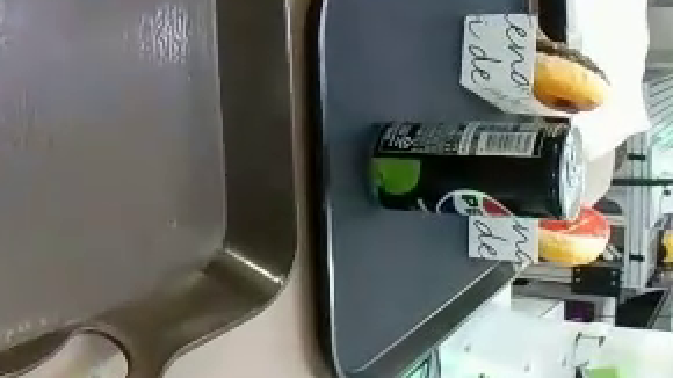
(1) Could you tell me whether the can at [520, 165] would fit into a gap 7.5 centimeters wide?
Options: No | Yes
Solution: Yes
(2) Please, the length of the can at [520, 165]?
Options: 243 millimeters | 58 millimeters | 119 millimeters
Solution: 119 millimeters
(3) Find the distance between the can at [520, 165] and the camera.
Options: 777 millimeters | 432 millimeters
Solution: 432 millimeters
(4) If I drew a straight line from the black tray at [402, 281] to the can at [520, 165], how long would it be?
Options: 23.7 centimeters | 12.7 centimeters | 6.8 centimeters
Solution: 12.7 centimeters
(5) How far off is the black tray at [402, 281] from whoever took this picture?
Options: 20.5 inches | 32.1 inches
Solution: 20.5 inches
